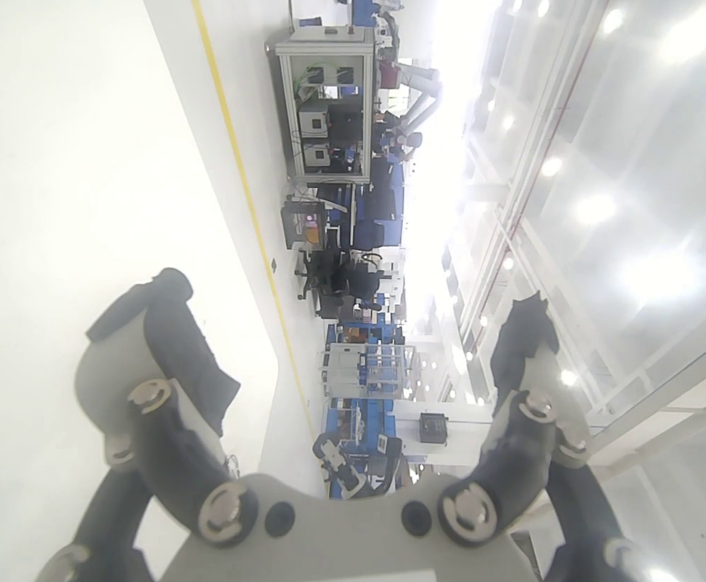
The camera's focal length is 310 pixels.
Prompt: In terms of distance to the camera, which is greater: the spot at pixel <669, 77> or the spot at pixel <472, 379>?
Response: The spot at pixel <472, 379>

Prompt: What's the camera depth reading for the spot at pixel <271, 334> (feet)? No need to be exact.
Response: 10 feet

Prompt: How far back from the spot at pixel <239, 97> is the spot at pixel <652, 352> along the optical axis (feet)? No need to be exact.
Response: 2 feet

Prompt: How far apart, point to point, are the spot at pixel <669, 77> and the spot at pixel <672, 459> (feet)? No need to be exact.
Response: 12 feet

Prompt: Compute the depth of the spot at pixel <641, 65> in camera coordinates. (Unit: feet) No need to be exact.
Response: 10 feet

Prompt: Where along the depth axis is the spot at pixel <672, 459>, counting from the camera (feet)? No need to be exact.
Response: 10 feet

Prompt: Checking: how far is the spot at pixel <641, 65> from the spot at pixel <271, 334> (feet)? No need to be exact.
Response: 15 feet

